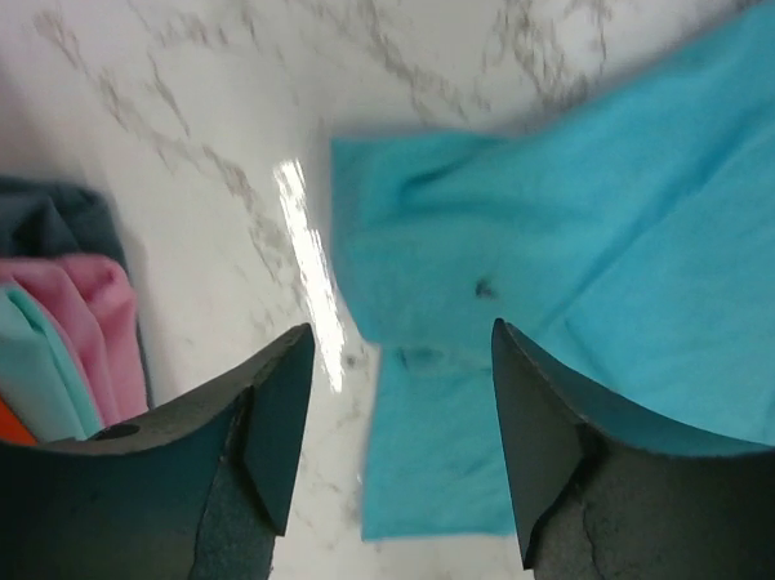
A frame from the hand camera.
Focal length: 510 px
what sideways move puts the gripper in line with the cloth near <32, 373>?
=> 13.9 centimeters to the left
Would moving the gripper 2.6 centimeters in its pointing direction leave it still before the cloth near <32, 373>? Reply YES or NO.
=> NO
